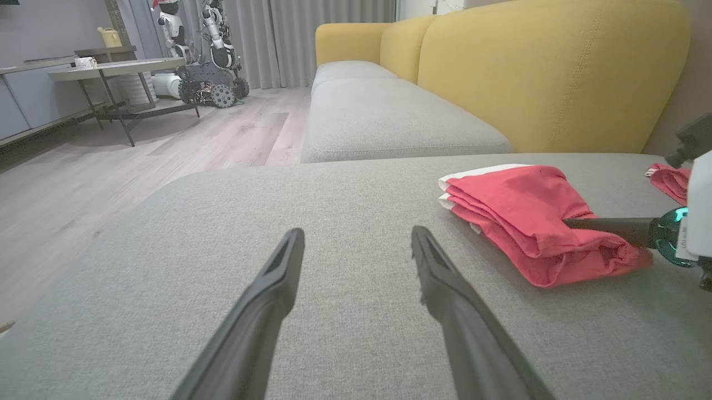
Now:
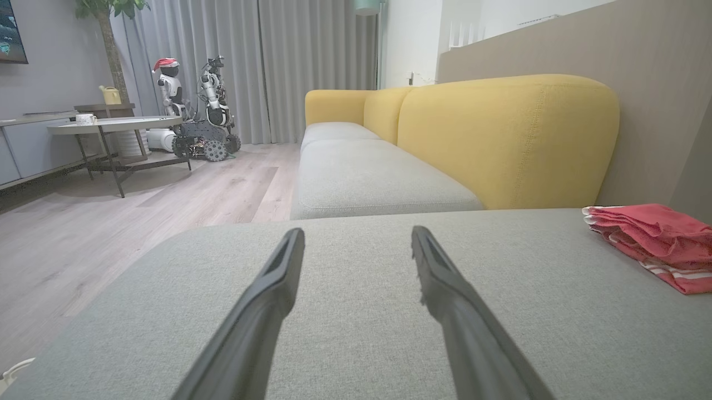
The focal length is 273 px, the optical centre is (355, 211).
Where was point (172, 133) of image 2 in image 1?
[178, 78]
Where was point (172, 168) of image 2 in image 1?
[180, 115]
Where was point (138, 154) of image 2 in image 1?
[145, 102]
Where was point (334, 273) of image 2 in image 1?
[347, 219]
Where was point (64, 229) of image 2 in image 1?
[78, 178]
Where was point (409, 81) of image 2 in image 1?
[433, 9]
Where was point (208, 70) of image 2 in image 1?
[209, 4]
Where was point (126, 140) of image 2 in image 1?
[132, 87]
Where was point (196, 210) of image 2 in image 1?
[206, 158]
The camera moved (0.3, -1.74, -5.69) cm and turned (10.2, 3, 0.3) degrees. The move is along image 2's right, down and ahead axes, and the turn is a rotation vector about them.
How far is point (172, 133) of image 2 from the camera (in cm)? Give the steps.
Match in image 1: (178, 78)
Lens distortion: small
With the camera's turn undone = (178, 78) rotated by (-10.2, -3, -0.3) degrees = (169, 131)
Parallax in x = 169 - 172 = -3 px, too small to triangulate
Estimated depth ≈ 281.1 cm
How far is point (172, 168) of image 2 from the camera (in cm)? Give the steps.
Match in image 1: (180, 115)
Lens distortion: small
With the camera's turn undone = (180, 115) rotated by (-10.2, -3, -0.3) degrees = (167, 165)
Parallax in x = 167 - 172 = -5 px, too small to triangulate
Estimated depth ≈ 236.7 cm
